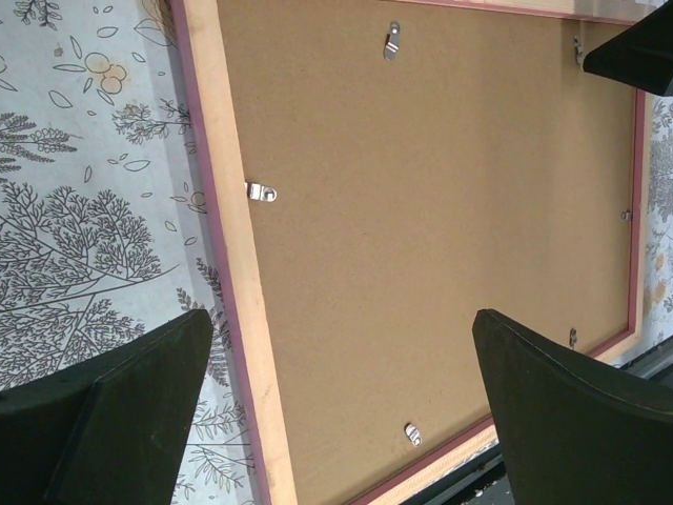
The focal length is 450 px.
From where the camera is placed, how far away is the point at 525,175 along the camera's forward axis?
36.0 cm

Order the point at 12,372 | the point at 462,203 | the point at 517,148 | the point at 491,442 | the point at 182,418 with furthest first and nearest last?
the point at 491,442
the point at 517,148
the point at 462,203
the point at 12,372
the point at 182,418

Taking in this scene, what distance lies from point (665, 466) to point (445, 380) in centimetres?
28.5

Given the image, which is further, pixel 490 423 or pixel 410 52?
pixel 490 423

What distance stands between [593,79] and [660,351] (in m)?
0.389

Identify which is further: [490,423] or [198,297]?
[490,423]

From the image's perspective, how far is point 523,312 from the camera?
0.378 metres

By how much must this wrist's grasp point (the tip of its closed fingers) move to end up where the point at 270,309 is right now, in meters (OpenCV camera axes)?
(-0.038, 0.011, 0.099)

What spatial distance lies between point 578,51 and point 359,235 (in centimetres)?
26.5

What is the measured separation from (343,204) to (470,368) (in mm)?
176

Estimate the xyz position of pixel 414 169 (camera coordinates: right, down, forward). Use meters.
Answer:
(0.051, -0.054, 0.294)

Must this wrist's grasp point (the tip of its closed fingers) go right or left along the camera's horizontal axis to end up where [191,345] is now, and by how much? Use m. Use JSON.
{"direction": "left", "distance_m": 0.044}

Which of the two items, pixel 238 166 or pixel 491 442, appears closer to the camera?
pixel 238 166

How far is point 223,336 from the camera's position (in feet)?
0.802

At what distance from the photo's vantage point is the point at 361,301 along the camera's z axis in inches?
11.06

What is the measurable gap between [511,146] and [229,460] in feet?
0.964

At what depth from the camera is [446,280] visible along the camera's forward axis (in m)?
0.322

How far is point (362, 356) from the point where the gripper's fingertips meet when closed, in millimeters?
145

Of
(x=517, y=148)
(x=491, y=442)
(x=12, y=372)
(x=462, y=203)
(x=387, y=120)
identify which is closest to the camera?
(x=12, y=372)

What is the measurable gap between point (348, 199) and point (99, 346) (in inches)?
5.89

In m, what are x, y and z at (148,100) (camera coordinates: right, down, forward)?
(-0.087, -0.070, 0.212)

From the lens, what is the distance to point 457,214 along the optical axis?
0.322 meters

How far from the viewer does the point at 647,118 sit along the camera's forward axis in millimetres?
438

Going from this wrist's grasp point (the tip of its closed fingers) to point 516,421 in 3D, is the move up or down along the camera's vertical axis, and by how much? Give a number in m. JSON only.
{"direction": "down", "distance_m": 0.022}

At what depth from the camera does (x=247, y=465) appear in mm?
263

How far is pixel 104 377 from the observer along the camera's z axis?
0.088 metres

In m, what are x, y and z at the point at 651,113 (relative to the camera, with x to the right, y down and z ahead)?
(0.319, -0.141, 0.444)
